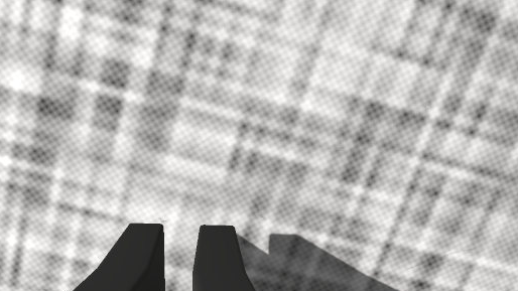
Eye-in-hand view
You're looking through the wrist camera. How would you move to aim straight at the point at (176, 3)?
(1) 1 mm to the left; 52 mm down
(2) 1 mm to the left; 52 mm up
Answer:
2
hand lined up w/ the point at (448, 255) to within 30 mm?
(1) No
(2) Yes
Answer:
1
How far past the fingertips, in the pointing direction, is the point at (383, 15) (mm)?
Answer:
18 mm.
